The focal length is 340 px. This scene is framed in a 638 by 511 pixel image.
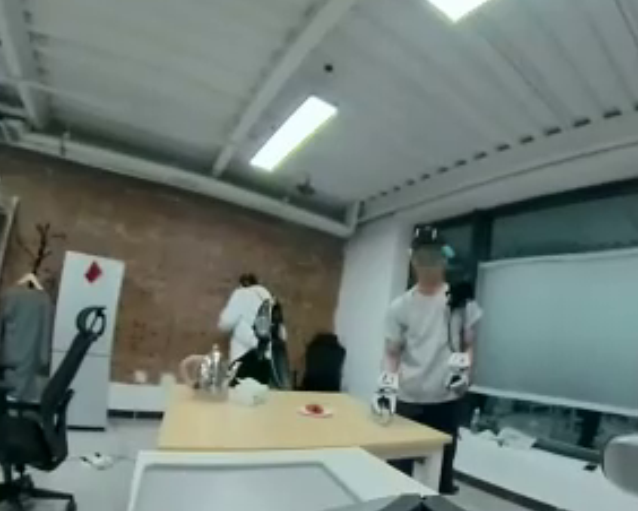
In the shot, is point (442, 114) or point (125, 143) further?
point (125, 143)

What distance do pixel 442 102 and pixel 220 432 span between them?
2.493 m

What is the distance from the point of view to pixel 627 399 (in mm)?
1579

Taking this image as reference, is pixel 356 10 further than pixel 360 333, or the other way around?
pixel 360 333

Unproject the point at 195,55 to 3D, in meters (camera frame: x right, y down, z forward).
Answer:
(-0.924, -1.440, 2.425)

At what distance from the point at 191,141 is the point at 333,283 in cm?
240.0

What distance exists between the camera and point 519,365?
7.903 ft

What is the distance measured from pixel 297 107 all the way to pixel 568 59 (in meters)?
1.734

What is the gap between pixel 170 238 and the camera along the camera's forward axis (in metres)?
3.860

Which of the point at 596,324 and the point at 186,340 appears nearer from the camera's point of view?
the point at 596,324

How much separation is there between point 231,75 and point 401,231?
2.362 meters

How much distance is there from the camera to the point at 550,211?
102.25 inches

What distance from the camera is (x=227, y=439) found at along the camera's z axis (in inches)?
35.62

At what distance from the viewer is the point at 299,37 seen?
191.3 centimetres

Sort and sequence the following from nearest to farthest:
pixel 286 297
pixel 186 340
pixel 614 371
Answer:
pixel 614 371
pixel 186 340
pixel 286 297

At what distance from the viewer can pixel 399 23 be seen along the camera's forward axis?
1.842 m

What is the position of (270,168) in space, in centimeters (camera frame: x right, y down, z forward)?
(-44.6, -78.4, 320.2)

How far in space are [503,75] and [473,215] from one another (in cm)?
159.1

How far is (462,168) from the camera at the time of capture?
9.998 ft

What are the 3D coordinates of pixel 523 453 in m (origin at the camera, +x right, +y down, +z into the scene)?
(1.475, 1.458, 1.941)

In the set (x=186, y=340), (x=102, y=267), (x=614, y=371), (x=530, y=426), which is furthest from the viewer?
(x=186, y=340)

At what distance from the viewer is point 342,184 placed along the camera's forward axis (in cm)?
409.6

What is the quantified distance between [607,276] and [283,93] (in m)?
2.864
